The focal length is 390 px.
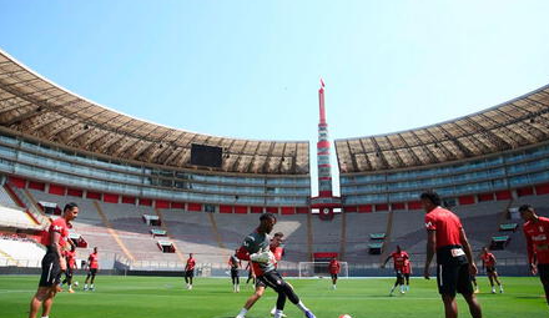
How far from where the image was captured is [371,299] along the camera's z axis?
1420cm

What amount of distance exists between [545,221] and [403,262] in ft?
37.8

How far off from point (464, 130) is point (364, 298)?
165 feet

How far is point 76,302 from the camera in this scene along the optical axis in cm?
1197

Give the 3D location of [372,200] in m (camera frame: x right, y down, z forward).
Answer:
(17.21, 7.12, 69.14)

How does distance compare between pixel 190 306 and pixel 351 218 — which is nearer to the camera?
pixel 190 306

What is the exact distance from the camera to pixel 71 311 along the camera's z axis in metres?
9.55

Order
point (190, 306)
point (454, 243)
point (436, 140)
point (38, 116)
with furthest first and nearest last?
point (436, 140) > point (38, 116) > point (190, 306) > point (454, 243)

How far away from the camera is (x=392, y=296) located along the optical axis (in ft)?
52.5

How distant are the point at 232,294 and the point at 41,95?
40362 mm

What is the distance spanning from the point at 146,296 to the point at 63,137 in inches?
2003

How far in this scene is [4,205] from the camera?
47.1 meters

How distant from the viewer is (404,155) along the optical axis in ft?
219

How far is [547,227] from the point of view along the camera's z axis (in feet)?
25.0

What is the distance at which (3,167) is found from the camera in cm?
5172

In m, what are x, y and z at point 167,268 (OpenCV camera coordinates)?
(-12.54, 12.85, 47.13)

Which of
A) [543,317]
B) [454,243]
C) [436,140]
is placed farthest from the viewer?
[436,140]

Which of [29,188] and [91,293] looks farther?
[29,188]

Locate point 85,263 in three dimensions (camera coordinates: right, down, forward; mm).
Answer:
(-19530, 10763, 41411)

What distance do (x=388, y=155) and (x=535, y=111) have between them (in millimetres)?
22813

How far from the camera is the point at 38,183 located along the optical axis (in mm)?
55800

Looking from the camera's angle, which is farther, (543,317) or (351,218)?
(351,218)

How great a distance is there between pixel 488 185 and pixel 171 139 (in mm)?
50185
